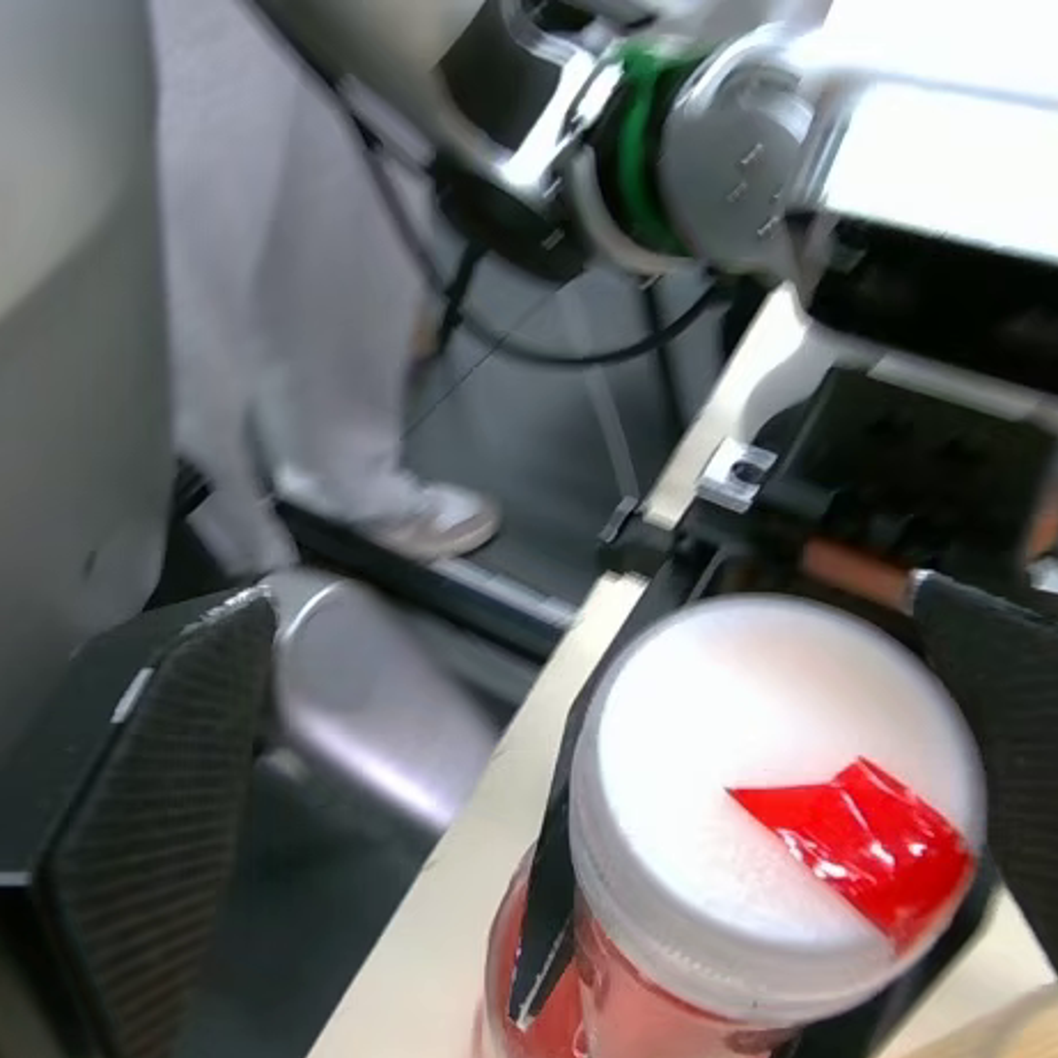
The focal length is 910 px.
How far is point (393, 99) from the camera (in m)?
0.297
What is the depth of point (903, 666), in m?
0.095
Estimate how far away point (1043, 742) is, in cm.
7.8
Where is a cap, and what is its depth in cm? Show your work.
Pixel: (751, 694)
Opposite edges: (707, 1009), (839, 612)
Apparent size = √((839 − 707)² + (1009 − 612)²) = 418 px
True size ≈ 4.3 cm
Distance from the camera = focal length × true size ÷ apparent size = 910 × 4.3 ÷ 418 = 9.4 cm
